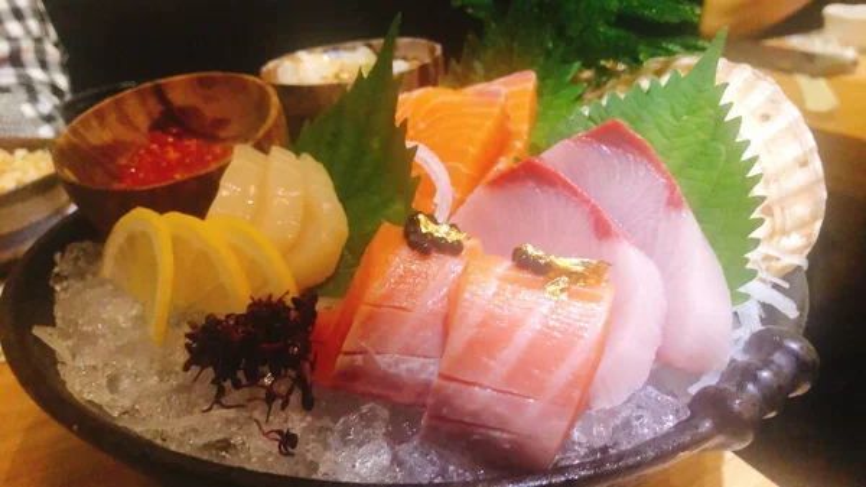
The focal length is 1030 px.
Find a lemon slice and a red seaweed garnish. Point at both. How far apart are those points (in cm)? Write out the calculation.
Lemon slice: at (143, 265), depth ≈ 28.9 cm
Red seaweed garnish: at (259, 354), depth ≈ 25.8 cm
Gap in the image plane ≈ 4.3 cm
Depth gap = 28.9 − 25.8 = 3.1 cm
Total distance = √(gap in the image plane² + depth gap²) = √(4.3² + 3.1²) = 5.3 cm
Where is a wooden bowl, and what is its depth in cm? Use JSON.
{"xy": [156, 110], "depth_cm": 38.2}
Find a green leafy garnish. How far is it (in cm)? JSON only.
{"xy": [364, 158], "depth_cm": 31.9}
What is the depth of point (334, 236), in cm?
29.7
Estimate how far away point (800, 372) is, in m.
0.252
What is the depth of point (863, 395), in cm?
49.6
